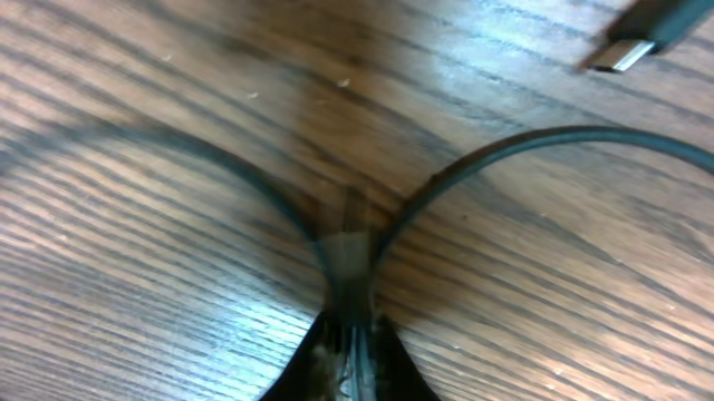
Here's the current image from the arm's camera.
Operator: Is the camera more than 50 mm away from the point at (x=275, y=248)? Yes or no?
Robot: yes
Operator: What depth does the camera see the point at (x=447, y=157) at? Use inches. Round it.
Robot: about 3 in
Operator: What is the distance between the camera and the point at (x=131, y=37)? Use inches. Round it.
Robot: about 3 in
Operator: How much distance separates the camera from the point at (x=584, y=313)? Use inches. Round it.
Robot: about 4 in
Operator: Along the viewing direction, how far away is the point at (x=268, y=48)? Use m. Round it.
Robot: about 0.07 m
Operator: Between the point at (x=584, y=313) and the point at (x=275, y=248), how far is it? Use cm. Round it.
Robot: about 8 cm
